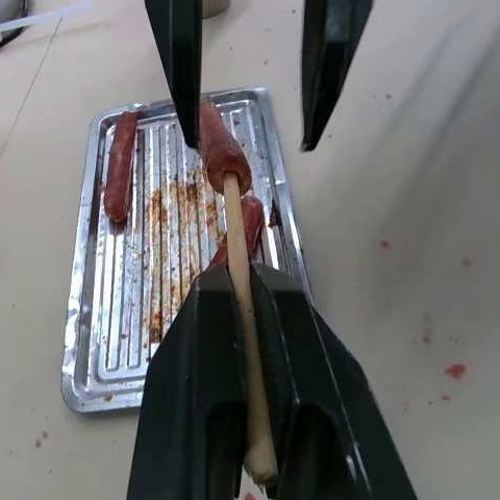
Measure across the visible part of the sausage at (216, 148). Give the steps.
Physical span ≈ 1.3 cm
Edge pixels: (201, 153), (238, 143)
Apparent span = √((238 - 201)² + (153 - 143)²) = 38 px
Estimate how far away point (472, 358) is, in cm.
18.4
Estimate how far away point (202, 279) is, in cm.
8.3
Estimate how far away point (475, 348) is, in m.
0.186
